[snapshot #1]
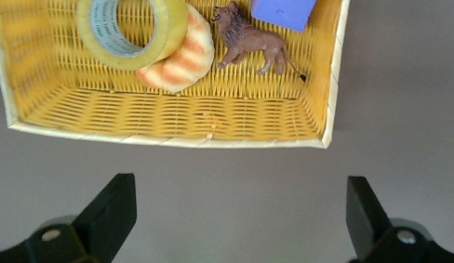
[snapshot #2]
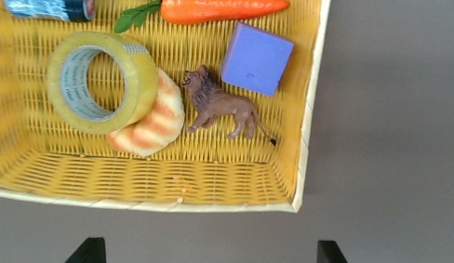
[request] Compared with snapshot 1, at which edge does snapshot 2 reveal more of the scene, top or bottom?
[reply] top
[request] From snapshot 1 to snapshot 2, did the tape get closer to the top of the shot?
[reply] no
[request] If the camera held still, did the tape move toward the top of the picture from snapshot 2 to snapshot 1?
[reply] yes
